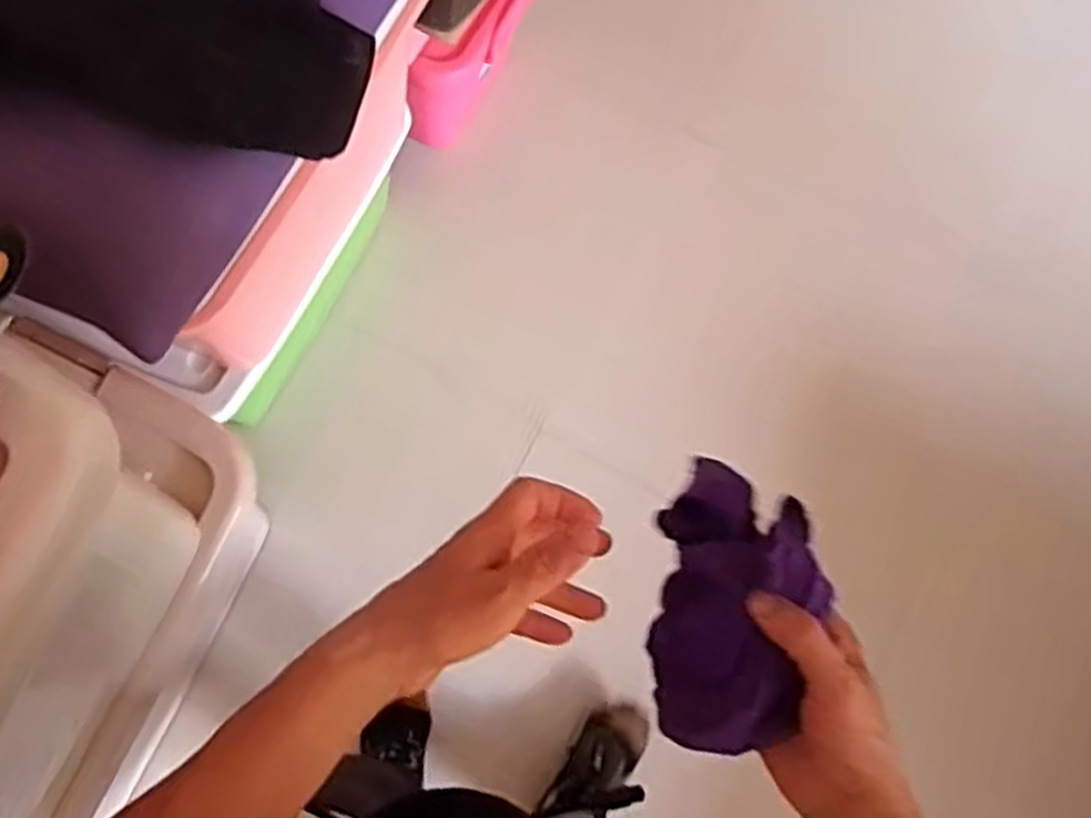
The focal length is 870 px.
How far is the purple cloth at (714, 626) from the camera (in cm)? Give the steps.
Edges: (731, 467), (708, 755)
Physical size ≈ 15.8 cm
Size in pixels = √((731 − 708)² + (755 − 467)²) = 289 px
Depth = focal length × physical size / size in pixels = 870 × 15.8 / 289 = 47.6 cm
